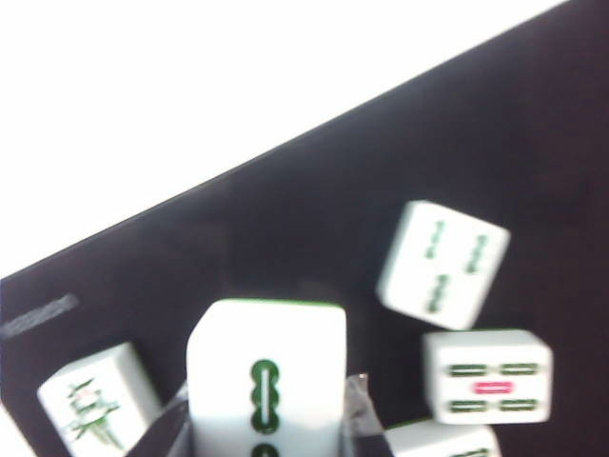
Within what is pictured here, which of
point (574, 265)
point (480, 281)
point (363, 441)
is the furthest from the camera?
point (574, 265)

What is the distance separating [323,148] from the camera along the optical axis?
0.182m

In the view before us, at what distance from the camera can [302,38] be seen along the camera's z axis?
0.584 ft

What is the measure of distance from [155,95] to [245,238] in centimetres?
7.0

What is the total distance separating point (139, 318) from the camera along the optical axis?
19.5 cm

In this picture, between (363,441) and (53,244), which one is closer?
(363,441)

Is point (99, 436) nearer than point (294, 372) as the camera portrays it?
No

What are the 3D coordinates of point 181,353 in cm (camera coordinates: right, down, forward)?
(-6.0, 5.6, 19.7)

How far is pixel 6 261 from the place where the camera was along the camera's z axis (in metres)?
0.193

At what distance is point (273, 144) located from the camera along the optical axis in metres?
0.184

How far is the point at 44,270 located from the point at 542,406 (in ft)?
0.719

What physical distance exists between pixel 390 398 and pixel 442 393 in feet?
0.102

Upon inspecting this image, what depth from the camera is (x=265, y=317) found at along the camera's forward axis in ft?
0.302

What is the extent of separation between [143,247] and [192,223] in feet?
0.080

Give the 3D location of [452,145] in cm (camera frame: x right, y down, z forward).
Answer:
(5.9, -3.5, 18.1)

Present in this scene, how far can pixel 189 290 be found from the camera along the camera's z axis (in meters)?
0.192

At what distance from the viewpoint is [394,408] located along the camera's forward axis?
20.1cm

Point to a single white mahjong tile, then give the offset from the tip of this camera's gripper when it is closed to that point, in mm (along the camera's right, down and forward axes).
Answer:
[265, 381], offset (0, -6, -5)
